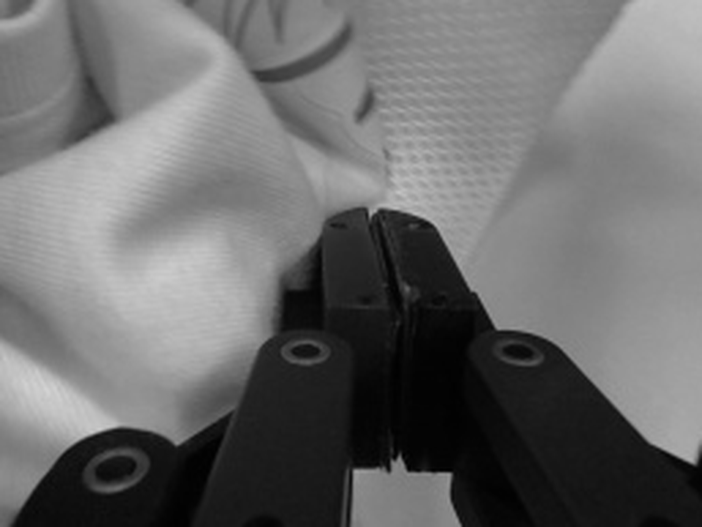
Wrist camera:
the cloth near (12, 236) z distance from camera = 84mm
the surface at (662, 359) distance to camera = 157mm
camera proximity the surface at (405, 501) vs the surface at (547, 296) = the surface at (405, 501)
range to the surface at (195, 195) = 90mm
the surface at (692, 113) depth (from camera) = 204mm
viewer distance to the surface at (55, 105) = 100mm
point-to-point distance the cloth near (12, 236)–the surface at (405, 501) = 91mm
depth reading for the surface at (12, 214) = 84mm
